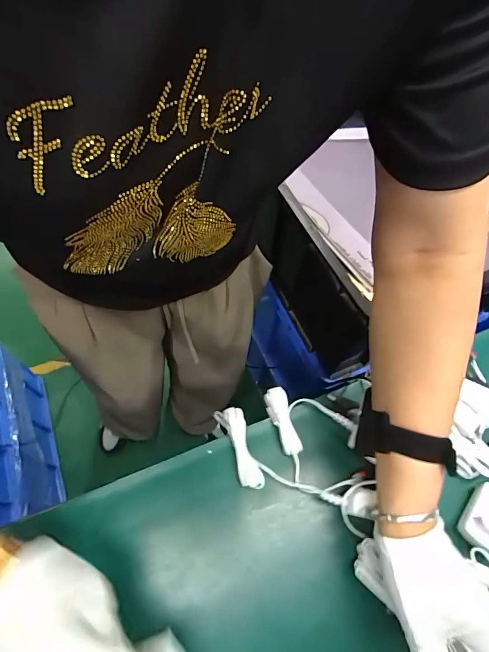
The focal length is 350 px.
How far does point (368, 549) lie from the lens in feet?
1.065

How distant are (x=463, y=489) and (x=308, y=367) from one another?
0.339 m

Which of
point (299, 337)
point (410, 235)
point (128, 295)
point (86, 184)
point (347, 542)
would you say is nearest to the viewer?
point (86, 184)

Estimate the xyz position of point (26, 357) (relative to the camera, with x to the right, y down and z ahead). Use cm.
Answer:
(-68.9, 10.0, 109.7)

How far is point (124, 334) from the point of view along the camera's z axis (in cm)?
55.3

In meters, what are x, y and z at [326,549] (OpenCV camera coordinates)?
(0.081, 0.221, 0.343)

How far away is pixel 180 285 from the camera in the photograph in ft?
1.657

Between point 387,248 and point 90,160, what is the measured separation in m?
0.223

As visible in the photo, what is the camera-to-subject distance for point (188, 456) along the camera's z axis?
1.267ft

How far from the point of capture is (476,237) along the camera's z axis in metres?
0.259

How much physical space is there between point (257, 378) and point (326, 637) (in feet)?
2.950

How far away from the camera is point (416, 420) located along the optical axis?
0.900 feet

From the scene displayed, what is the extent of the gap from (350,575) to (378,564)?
0.034 meters

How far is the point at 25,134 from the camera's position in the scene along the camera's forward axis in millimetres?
160

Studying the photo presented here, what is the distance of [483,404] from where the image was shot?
1.291 ft

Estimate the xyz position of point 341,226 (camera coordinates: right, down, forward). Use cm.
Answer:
(15.0, -15.4, 53.7)

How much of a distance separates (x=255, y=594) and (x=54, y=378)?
1063 mm

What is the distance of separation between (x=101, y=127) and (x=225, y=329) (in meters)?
0.433

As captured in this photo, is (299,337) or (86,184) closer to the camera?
(86,184)

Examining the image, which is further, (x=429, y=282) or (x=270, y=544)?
(x=270, y=544)

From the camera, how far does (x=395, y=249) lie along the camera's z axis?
276 mm

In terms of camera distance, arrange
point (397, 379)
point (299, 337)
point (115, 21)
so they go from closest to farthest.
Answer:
point (115, 21) < point (397, 379) < point (299, 337)

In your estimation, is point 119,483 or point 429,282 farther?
point 119,483
